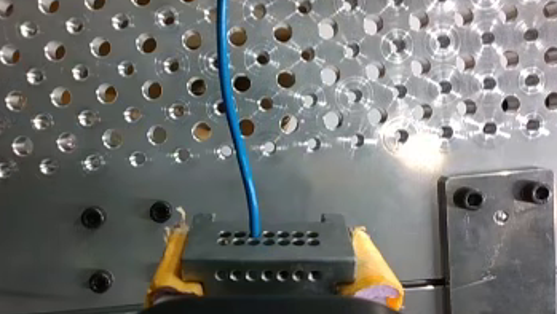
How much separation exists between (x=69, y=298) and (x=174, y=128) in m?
0.094

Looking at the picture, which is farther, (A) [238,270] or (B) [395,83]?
(B) [395,83]

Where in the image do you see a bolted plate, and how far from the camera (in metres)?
(498, 255), 0.224 metres

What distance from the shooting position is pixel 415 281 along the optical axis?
0.229 metres

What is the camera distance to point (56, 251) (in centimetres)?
21.7

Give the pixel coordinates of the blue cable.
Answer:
(232, 112)

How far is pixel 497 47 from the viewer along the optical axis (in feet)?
0.727

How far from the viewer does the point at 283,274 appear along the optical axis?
4.36 inches

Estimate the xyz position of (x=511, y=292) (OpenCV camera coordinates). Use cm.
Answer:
(10.8, 6.3, 22.5)

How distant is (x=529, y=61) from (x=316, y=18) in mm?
97

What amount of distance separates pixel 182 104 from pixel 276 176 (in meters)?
0.053

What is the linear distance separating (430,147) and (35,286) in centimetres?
19.3

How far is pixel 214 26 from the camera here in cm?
21.3

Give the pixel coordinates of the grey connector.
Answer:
[267, 254]

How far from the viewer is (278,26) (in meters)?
0.216

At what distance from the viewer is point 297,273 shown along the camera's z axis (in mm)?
111

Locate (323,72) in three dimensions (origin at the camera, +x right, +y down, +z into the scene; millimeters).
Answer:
(20, -38, 218)

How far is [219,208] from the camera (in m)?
0.220
